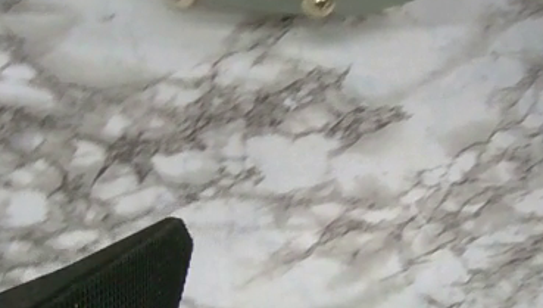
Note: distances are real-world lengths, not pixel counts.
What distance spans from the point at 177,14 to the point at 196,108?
0.221 feet

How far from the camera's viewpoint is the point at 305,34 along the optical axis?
46.7 cm

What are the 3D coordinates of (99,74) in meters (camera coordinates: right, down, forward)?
(-0.103, -0.049, 0.423)

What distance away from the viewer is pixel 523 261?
0.458m

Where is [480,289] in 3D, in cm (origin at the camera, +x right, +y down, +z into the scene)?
(15.1, 9.8, 44.4)

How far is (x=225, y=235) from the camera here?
413 millimetres

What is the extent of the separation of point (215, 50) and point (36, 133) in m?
0.121

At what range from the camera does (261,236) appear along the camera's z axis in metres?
0.417

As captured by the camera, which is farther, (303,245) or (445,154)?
(445,154)

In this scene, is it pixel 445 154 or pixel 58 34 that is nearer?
pixel 58 34

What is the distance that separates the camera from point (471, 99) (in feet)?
1.602

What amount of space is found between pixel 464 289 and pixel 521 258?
0.057 m

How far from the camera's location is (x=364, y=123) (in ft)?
1.506

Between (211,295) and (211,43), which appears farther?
(211,43)

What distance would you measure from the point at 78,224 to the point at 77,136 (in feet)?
0.175

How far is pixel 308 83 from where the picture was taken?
0.457 m

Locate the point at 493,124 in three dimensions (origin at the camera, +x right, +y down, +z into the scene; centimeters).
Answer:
(17.6, -2.4, 48.6)

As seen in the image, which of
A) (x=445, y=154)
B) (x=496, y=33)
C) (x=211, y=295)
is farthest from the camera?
(x=496, y=33)

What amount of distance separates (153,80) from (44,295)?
0.336 metres

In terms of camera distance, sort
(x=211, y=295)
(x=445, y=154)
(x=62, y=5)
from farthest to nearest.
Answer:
(x=445, y=154) > (x=62, y=5) > (x=211, y=295)

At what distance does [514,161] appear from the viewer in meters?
0.481

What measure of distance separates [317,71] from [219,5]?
0.081 metres

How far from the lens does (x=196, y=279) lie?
40.1 centimetres
